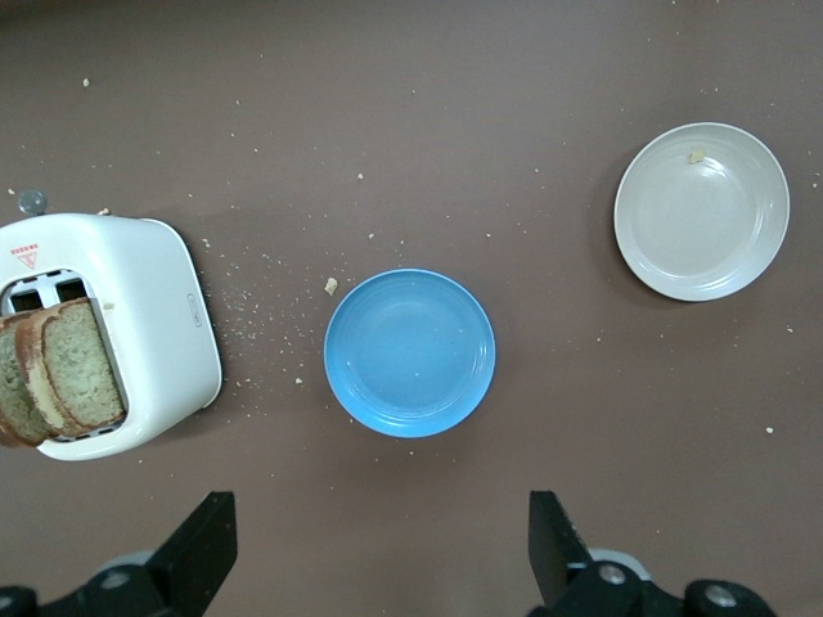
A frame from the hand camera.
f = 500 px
[request] In relation to the slice, is the blue plate at column 409, row 339 right or left in the image?
[reply] right
[request] do the fingertips undershoot the toaster when the gripper goes 10 centimeters forward? Yes or no?
[reply] Yes
[request] Left or right: which lateral move takes the gripper away from the bread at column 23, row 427?
[reply] right
[request] What's the sideways direction that gets the gripper clear of the toaster?
[reply] right
[request] Answer farther or closer: relative to the camera, which way must the slice move to reach the blue plate at column 409, row 339?
[reply] farther
[request] With respect to the bread, where is the blue plate at column 409, row 339 in depth from the camera: closer or farther?
[reply] farther
[request] Which is it in the photo: is the toaster up or down from the bread?
[reply] up
